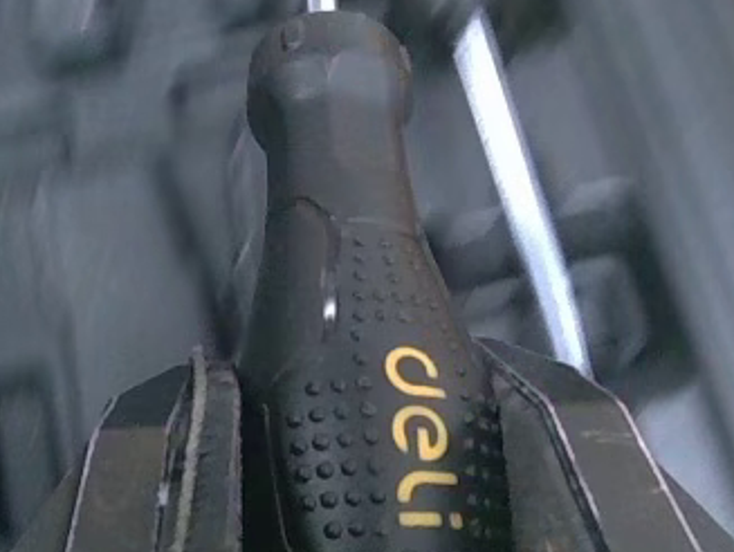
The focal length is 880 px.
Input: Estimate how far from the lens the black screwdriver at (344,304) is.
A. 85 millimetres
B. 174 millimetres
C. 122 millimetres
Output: A.
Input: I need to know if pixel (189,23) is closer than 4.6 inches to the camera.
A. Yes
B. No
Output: B.
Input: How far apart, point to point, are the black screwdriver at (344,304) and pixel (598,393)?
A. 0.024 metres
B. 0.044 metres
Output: A.
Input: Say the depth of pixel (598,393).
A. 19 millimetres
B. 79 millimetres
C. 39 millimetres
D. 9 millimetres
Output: B.
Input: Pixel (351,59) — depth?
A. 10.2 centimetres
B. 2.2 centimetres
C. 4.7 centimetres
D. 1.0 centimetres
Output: A.
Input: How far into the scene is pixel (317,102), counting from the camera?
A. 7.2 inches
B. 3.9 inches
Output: B.
